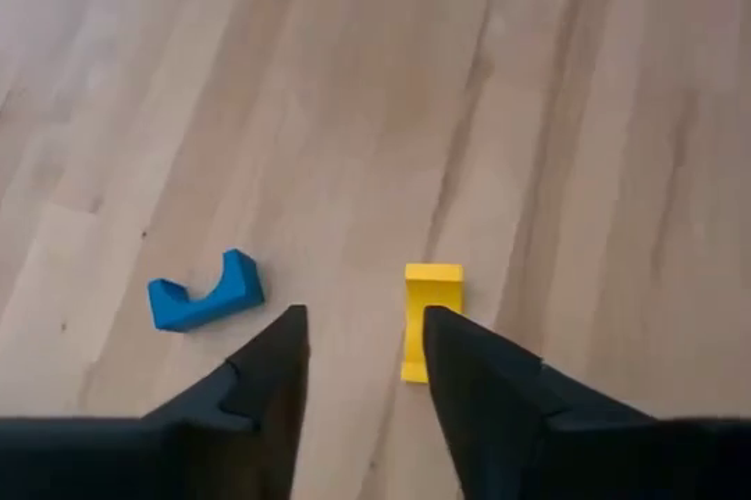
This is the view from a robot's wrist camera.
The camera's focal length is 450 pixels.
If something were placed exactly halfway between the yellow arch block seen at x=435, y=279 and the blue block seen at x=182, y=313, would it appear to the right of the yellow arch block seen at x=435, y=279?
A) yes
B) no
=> B) no
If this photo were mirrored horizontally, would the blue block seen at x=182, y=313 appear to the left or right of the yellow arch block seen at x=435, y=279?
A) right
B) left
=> A) right
